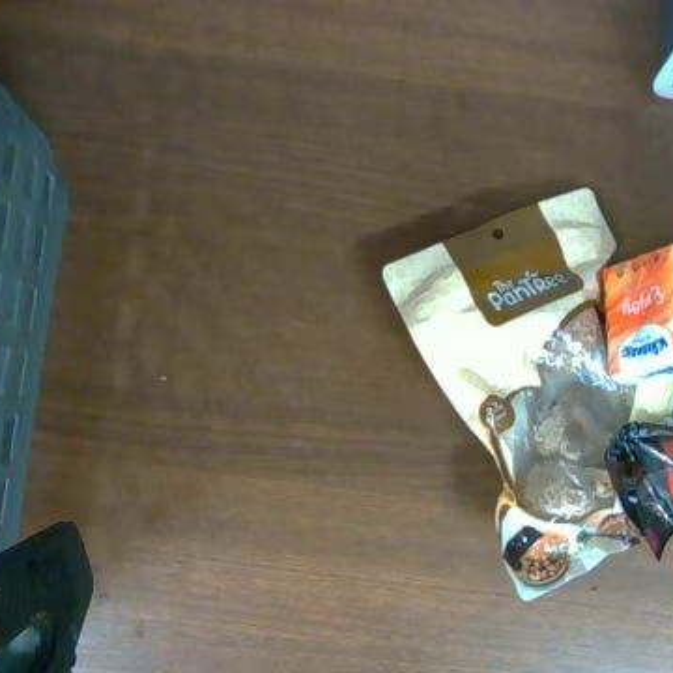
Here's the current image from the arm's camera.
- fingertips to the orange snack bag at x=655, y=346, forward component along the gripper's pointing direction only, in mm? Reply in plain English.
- Along where the gripper points, the separation between its tips and the orange snack bag at x=655, y=346 is 243 millimetres.
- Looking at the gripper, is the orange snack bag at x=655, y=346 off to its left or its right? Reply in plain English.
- To line up with the orange snack bag at x=655, y=346, the gripper must shift right.
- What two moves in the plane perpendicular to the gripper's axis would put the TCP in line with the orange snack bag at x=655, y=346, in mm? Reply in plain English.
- In the gripper frame, pointing the fingers straight at the orange snack bag at x=655, y=346 calls for a shift of 153 millimetres to the right and 87 millimetres down.
